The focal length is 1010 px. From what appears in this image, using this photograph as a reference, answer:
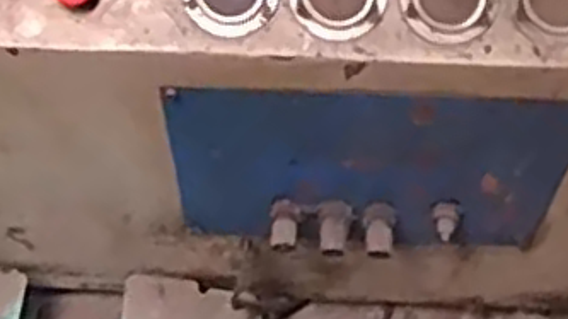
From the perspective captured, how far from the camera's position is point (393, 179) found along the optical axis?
1159 millimetres

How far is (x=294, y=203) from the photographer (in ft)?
3.925

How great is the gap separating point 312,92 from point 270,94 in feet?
0.145

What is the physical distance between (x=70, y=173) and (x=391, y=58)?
1.427 feet

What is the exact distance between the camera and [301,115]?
1.036 meters

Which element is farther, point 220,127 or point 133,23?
point 220,127

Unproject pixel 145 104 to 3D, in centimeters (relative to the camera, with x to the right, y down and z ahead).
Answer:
(-13.8, -5.5, 101.2)

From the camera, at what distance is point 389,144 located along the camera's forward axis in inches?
42.91

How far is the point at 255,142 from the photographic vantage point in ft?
3.590

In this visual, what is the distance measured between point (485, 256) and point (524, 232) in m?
0.096

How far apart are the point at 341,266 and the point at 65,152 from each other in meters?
0.449

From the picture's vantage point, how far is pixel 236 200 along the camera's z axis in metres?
1.220

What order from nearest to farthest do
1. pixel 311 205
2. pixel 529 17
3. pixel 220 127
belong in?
1. pixel 529 17
2. pixel 220 127
3. pixel 311 205

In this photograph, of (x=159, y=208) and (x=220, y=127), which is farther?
(x=159, y=208)

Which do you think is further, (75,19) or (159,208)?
(159,208)

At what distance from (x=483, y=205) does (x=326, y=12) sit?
36.6 cm

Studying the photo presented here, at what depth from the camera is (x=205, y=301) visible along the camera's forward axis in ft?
4.634

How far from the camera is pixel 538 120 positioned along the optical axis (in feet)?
3.335

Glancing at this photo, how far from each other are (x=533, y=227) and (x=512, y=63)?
352mm

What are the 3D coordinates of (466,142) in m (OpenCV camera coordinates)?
(0.193, -0.018, 1.073)

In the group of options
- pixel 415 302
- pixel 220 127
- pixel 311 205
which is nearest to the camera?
pixel 220 127

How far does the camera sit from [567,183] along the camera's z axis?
113.7 centimetres

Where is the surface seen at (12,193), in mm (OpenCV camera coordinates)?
(-334, 42, 1243)
